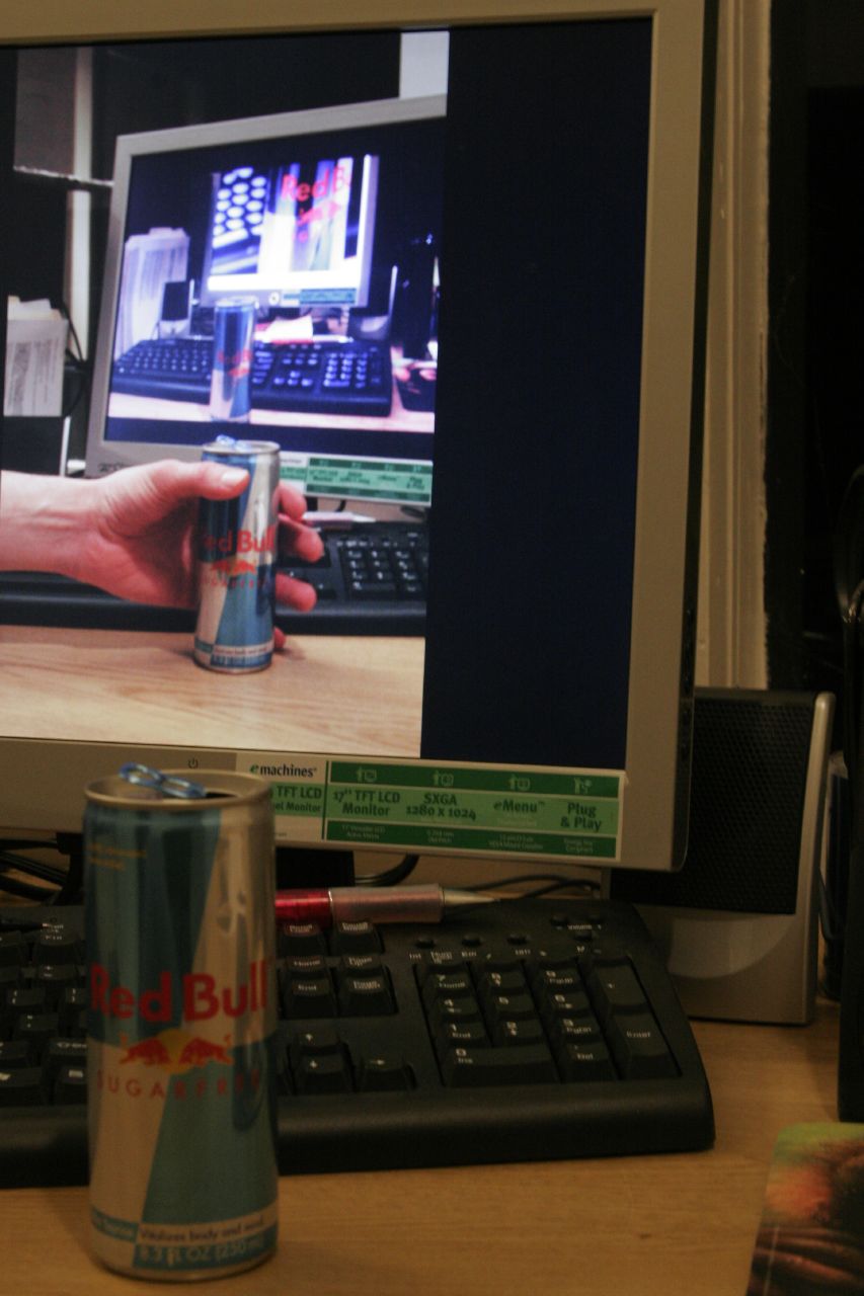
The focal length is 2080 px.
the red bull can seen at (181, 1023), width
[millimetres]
approximately 50 mm
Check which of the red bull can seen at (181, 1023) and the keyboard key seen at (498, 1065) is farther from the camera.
the keyboard key
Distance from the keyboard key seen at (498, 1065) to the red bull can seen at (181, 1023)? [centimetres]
approximately 13.3 cm
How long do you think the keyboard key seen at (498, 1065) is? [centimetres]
approximately 3.5 cm
